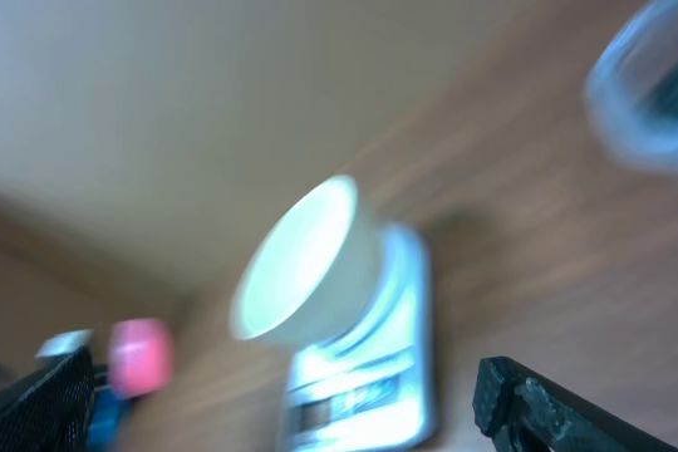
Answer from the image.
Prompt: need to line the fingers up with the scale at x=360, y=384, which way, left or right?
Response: right

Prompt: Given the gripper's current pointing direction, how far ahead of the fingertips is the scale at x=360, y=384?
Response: 17.0 centimeters

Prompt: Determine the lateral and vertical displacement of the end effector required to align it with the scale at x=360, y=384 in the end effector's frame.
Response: right: 5.5 centimeters, then down: 17.9 centimeters

